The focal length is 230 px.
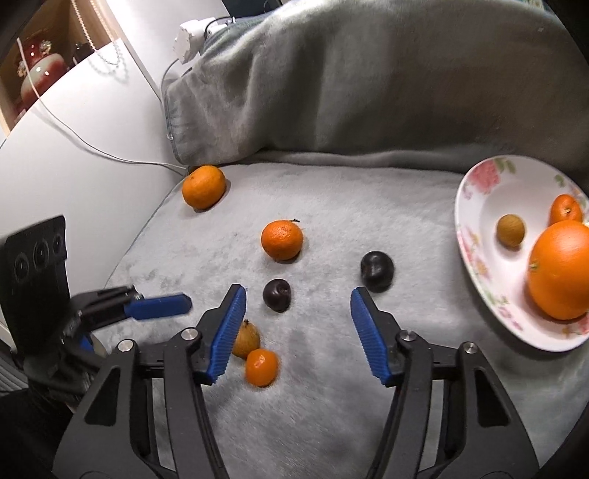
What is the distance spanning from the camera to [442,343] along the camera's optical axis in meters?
0.111

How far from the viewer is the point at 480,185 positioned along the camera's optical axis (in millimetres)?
142

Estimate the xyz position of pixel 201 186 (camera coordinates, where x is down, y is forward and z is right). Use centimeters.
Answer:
(-6.6, 29.8, -13.4)

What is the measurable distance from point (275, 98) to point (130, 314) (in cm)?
26.5

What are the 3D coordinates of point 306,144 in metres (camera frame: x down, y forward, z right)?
(-0.122, 0.297, 0.014)

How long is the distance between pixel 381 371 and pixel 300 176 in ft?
0.817

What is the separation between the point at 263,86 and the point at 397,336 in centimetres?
26.8

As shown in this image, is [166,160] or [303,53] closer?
[303,53]

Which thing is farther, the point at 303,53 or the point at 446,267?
the point at 303,53

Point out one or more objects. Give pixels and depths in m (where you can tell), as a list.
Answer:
- plum (276,294): 0.169 m
- small mandarin (565,209)
- longan (510,230)
- floral plate (478,206): 0.137 m
- cable (81,140)

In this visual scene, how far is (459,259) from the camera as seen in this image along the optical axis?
0.461 feet

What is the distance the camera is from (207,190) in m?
0.303

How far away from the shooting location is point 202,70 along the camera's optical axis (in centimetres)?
23.4

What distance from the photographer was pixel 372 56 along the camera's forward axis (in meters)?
0.145

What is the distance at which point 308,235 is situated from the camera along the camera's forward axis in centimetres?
21.5

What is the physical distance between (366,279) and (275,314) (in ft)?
0.256

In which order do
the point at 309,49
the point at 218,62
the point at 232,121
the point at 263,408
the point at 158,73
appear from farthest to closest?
1. the point at 158,73
2. the point at 232,121
3. the point at 218,62
4. the point at 309,49
5. the point at 263,408

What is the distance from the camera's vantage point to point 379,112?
0.194m
